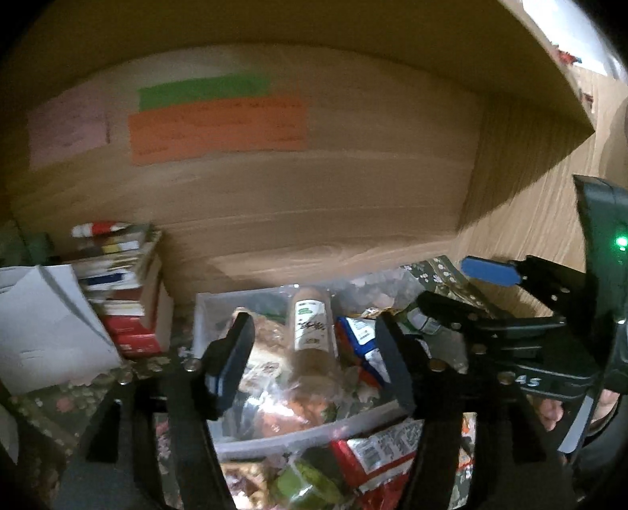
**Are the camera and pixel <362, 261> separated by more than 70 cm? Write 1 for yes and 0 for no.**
0

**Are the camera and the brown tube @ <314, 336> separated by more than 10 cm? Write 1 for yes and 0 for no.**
1

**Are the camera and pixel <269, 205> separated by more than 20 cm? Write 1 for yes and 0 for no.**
1

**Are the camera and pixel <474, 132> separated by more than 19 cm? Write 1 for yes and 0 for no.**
1

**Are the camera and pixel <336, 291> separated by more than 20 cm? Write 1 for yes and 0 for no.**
1

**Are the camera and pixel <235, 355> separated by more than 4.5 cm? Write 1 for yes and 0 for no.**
1

